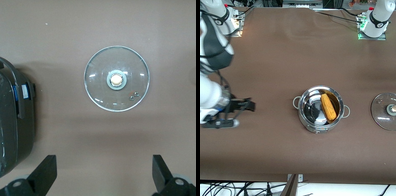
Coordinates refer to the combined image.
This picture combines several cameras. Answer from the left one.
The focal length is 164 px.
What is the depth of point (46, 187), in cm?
12.7
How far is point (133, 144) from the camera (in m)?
0.624
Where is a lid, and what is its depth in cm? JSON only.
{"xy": [102, 91], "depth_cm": 60.7}
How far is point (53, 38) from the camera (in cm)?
59.3
